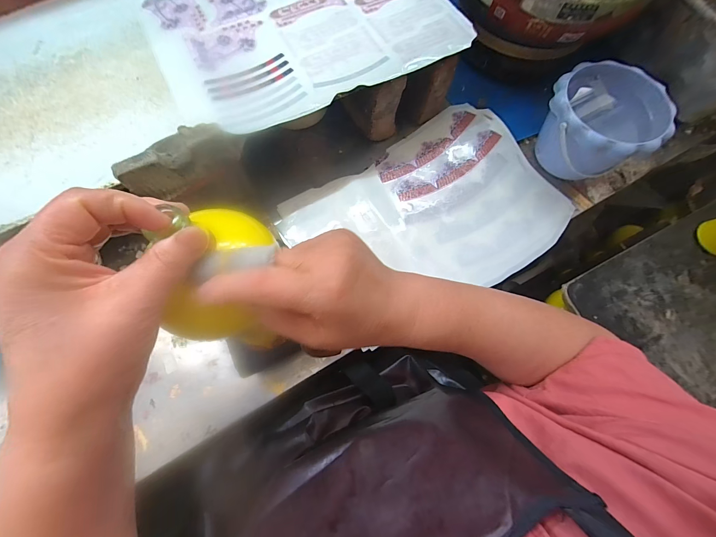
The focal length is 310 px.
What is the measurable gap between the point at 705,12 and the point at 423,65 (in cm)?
43.5

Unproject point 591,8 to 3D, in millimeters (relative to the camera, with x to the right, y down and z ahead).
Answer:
(298, -332, 397)

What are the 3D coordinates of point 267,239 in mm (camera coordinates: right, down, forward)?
(-76, -25, 264)

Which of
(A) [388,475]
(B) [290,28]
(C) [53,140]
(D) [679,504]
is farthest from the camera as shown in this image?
(B) [290,28]

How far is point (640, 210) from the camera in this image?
1050mm

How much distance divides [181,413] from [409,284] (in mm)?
352

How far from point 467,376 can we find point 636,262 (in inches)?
15.97

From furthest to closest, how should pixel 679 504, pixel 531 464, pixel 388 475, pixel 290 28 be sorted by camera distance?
1. pixel 290 28
2. pixel 388 475
3. pixel 531 464
4. pixel 679 504

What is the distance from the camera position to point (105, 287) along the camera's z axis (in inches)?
6.46

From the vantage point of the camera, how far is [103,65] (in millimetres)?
420

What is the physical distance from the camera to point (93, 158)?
0.37 metres

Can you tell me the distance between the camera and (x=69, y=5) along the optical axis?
18.17 inches

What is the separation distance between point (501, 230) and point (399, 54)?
0.30 m

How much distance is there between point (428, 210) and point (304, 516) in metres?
0.41

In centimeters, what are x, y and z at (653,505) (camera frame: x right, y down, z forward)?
(15.0, 12.0, 15.8)

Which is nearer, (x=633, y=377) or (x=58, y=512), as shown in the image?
(x=58, y=512)

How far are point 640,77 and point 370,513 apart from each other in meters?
0.64

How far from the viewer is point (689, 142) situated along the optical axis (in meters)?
0.58

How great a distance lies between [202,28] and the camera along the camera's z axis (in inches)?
17.32

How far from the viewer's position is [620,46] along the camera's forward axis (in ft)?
1.92

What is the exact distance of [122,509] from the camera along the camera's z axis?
20.8 cm

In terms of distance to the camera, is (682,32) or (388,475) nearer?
(388,475)
